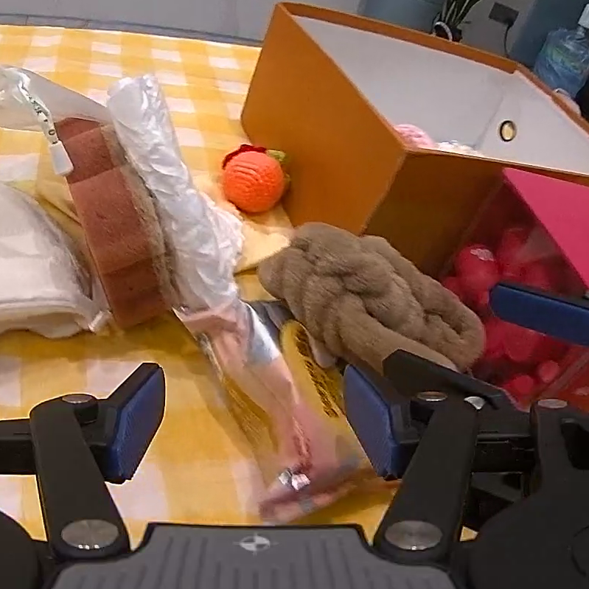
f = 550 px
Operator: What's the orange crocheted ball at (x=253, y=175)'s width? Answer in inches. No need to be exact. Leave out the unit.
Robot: 2
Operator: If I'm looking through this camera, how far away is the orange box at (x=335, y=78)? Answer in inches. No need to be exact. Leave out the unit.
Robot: 13
